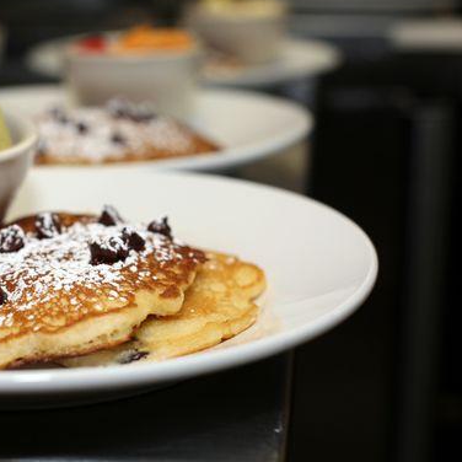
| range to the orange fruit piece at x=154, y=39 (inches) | 43.0 |
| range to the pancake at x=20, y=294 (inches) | 25.3 |
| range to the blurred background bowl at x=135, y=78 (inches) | 41.3 |
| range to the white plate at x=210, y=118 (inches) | 41.3 |
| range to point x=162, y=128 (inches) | 37.9 |
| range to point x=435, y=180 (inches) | 54.9 |
